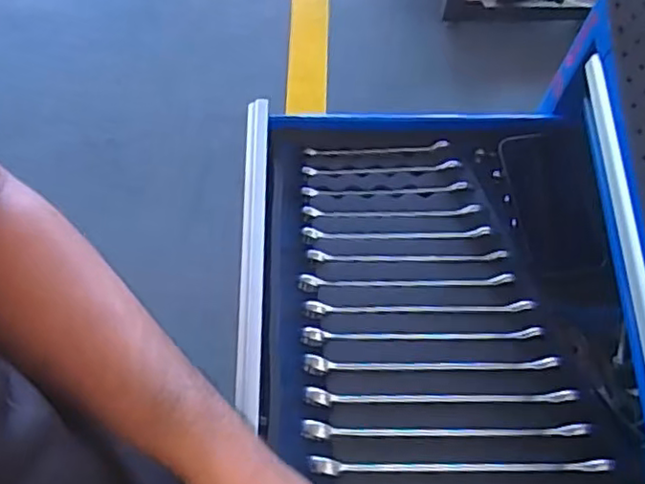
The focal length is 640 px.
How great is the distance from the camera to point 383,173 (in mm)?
663

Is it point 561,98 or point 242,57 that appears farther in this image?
point 242,57

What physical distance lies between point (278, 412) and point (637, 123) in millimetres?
382

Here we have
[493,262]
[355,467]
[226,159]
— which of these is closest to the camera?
[355,467]

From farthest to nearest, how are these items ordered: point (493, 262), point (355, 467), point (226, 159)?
point (226, 159) > point (493, 262) > point (355, 467)

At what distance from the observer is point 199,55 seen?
1801 mm

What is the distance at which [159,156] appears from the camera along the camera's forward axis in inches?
66.12

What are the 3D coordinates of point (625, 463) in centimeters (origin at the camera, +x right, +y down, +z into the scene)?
(25.4, 18.6, 53.9)

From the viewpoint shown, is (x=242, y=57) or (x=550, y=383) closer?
(x=550, y=383)

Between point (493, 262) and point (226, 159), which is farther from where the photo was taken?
point (226, 159)

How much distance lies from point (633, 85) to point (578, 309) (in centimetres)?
21.8

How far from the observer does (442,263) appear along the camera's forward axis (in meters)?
0.627

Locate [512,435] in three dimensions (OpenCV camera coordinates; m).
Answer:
(0.165, 0.169, 0.559)

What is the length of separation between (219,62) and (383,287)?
135.1 cm

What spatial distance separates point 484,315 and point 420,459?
0.479 feet

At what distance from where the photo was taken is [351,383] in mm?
576

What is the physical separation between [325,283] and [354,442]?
14.8 centimetres

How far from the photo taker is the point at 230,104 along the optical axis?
169.1 centimetres

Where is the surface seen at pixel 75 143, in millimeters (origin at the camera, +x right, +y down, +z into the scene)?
(-646, -259, 1678)

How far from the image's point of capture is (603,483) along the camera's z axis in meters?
0.539

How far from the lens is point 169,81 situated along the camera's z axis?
5.718 feet

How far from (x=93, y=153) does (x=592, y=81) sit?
4.506 feet

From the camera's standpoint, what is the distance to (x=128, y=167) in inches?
66.32
